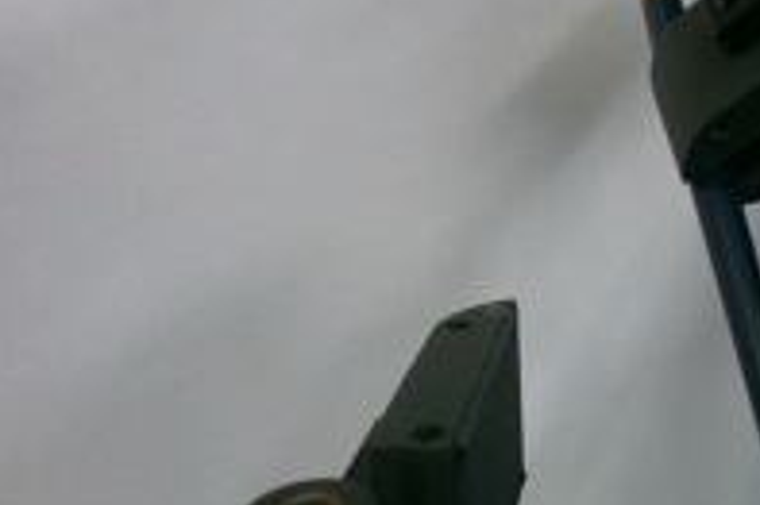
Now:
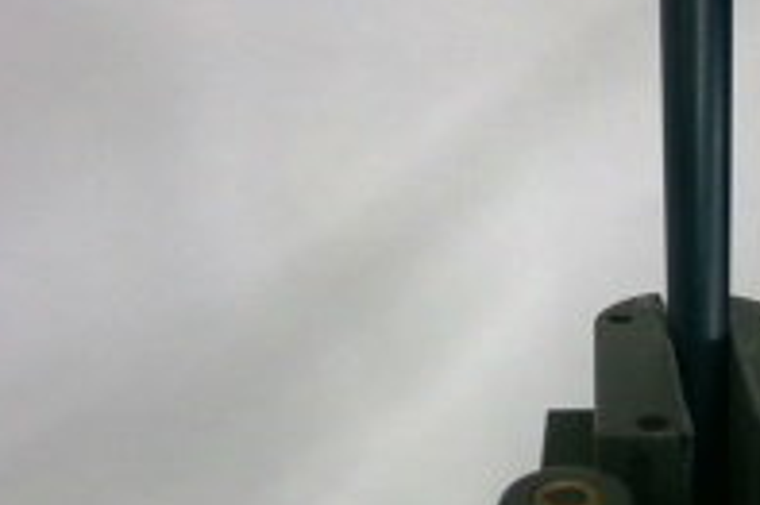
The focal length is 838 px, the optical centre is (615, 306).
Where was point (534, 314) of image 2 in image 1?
[401, 272]
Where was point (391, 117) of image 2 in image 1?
[238, 97]
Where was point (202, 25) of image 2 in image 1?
[30, 26]
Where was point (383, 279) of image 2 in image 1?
[236, 252]
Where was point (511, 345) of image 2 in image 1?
[377, 304]
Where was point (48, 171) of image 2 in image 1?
out of view
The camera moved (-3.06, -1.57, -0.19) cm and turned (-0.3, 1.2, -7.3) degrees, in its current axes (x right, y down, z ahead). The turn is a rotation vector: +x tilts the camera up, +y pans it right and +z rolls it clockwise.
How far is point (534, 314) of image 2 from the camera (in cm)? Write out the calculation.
Same point in image 1: (401, 272)
Lens distortion: small
With the camera's turn undone = (401, 272) rotated by (0.3, -1.2, 7.3) degrees = (389, 239)
Parallax in x = 389 - 534 = -145 px
Pixels from centre = 389 - 615 = -226 px
Depth = (focal length * move right - pixels from centre * move ahead) / parallax = (838 * (-3.06) - (-226) * (-0.19)) / (-145) = (-2564.28 - 42.94) / (-145) = -2607.22 / (-145) = 18.0 cm
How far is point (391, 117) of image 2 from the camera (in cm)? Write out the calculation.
Same point in image 1: (238, 97)
Lens distortion: small
With the camera's turn undone = (238, 97) rotated by (0.3, -1.2, 7.3) degrees = (247, 42)
Parallax in x = 247 - 391 = -144 px
Pixels from centre = 247 - 615 = -368 px
Depth = (focal length * move right - pixels from centre * move ahead) / parallax = (838 * (-3.06) - (-368) * (-0.19)) / (-144) = (-2564.28 - 69.92) / (-144) = -2634.2 / (-144) = 18.3 cm
